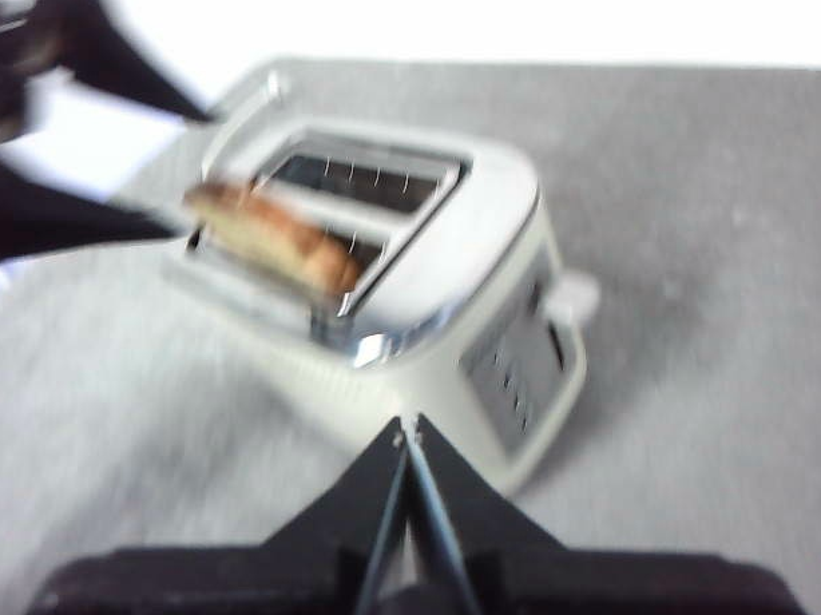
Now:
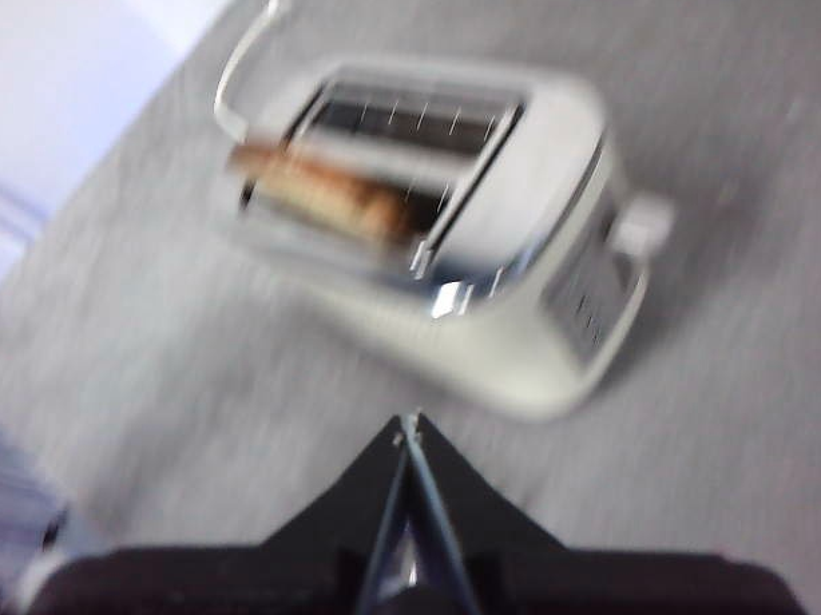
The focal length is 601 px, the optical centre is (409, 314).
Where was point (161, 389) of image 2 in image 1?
[84, 453]
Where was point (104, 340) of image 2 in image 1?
[39, 399]
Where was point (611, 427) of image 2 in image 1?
hidden
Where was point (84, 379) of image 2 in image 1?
[10, 437]
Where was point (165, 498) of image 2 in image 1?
hidden
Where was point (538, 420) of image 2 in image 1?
hidden
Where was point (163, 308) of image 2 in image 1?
[105, 370]
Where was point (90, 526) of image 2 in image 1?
out of view
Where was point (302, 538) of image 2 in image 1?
on the gripper
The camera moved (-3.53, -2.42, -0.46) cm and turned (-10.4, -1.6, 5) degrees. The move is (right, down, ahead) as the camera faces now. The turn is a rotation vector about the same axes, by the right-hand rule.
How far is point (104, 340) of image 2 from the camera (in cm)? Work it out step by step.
Match in image 1: (39, 399)
Lens distortion: small
Without the rotation = (39, 399) rotated by (10.4, 1.6, -5) degrees = (70, 319)
Parallax in x = 70 - 104 = -34 px
Pixels from centre = 70 - 409 = -339 px
Depth = (focal length * move right - pixels from centre * move ahead) / parallax = (601 * (-3.53) - (-339) * (-0.46)) / (-34) = (-2121.53 - 155.94) / (-34) = -2277.47 / (-34) = 67.0 cm
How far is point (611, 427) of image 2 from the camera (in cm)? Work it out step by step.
Match in image 1: hidden, so can't triangulate
Depth: about 39.6 cm
